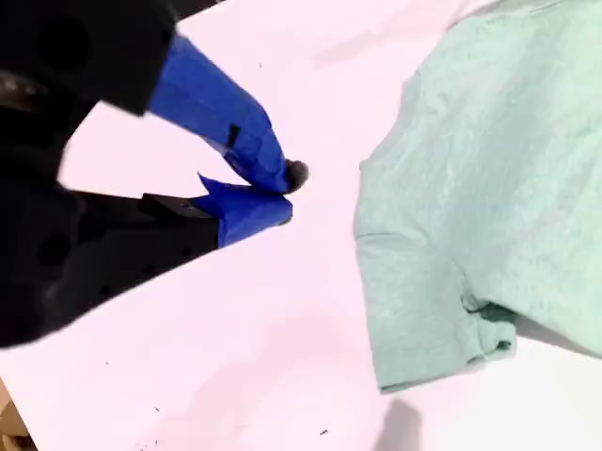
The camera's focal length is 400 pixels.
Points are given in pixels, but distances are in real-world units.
point-to-point distance pixel (170, 388)–pixel (216, 387): 45 mm
pixel (373, 397) camera depth: 188 mm
pixel (170, 388) observed depth: 272 mm
range to pixel (319, 302): 227 mm
pixel (274, 351) camera depth: 232 mm
